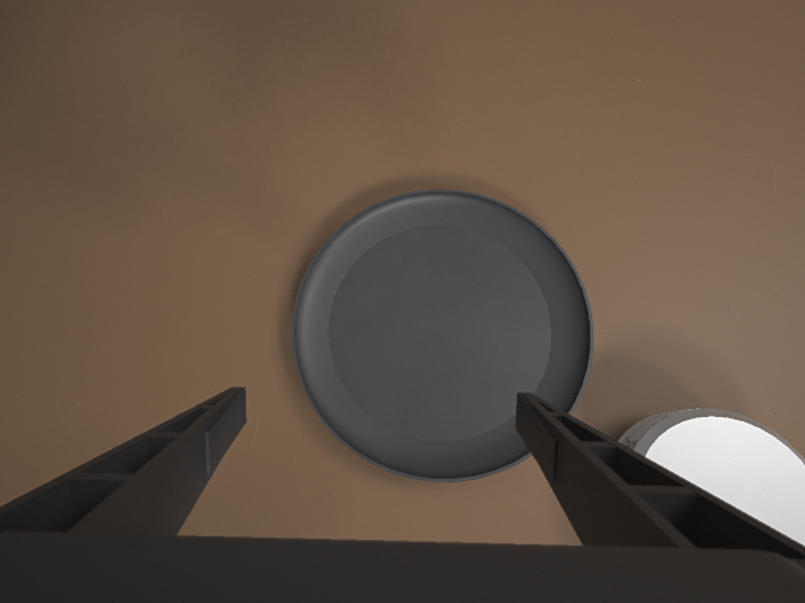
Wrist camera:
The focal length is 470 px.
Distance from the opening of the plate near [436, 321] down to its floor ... 0.4 inches
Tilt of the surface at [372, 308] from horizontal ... 0°
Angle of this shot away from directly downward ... 17°
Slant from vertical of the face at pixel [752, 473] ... 90°
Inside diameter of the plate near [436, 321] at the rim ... 6.6 inches
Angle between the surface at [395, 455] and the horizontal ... 23°
